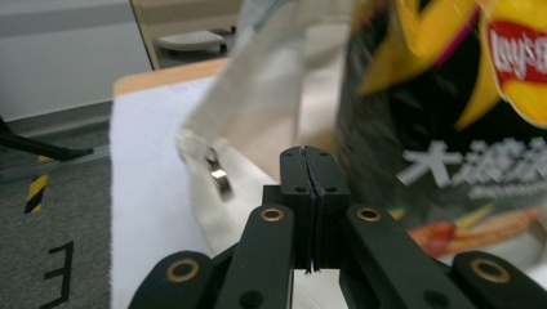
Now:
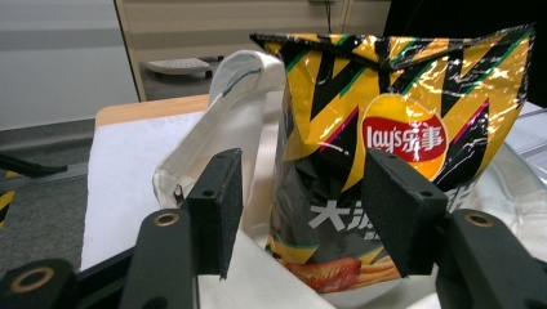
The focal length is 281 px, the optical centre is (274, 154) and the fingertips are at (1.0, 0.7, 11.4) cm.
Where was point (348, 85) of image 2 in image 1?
out of view
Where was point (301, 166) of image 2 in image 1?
[398, 95]
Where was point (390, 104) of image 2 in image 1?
[519, 2]
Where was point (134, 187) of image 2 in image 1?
[161, 156]
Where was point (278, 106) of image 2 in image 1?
[325, 43]
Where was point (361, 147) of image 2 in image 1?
[487, 61]
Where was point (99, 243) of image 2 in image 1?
[130, 217]
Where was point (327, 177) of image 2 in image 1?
[433, 108]
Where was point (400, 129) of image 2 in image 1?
[531, 37]
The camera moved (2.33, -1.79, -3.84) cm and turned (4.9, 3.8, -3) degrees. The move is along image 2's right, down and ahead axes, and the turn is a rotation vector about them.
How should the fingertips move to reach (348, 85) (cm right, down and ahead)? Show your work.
Same point in image 1: out of view, so can't triangulate
Depth ≈ 15.3 cm
Right of the camera = (x − centre x) × depth / focal length = (348 − 274) × 15.3 / 281 = 4.0 cm
Down from the camera = (y − centre y) × depth / focal length = (85 − 154) × 15.3 / 281 = -3.8 cm
From the fingertips = (right, down, depth) − fingertips = (4.0, -3.8, 15.3) − (1.0, 0.7, 11.4) = (3.0, -4.5, 3.9) cm
Is that point where the fingertips would close? no
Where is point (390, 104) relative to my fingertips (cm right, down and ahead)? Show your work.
Same point in image 1: (519, 2)
Lens distortion: small
With the camera's turn undone = (519, 2) rotated by (-4.9, -3.8, 3) degrees = (486, 50)
Disparity in x = 486 − 390 = 96 px
Pixels from centre = 486 − 274 = 212 px
Depth = (focal length × move right − pixels from centre × move ahead) / disparity = (281 × 2.33 − 212 × (-3.84)) / 96 = (654.73 − (-814.08)) / 96 = 1468.81 / 96 = 15.3 cm
Right of the camera = (x − centre x) × depth / focal length = (390 − 274) × 15.3 / 281 = 6.3 cm
Down from the camera = (y − centre y) × depth / focal length = (104 − 154) × 15.3 / 281 = -2.7 cm
From the fingertips = (right, down, depth) − fingertips = (6.3, -2.7, 15.3) − (1.0, 0.7, 11.4) = (5.3, -3.4, 3.9) cm
Is that point where the fingertips would close? no
